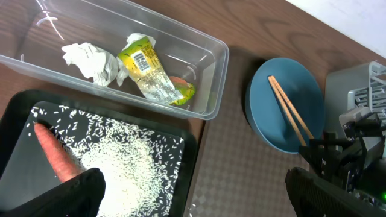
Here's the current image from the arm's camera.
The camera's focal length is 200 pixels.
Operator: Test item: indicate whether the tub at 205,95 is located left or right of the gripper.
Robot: right
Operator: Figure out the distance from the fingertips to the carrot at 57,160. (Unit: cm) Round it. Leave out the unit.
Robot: 27
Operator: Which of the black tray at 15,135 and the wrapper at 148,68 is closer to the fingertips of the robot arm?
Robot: wrapper
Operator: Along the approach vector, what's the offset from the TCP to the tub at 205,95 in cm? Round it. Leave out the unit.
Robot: 25
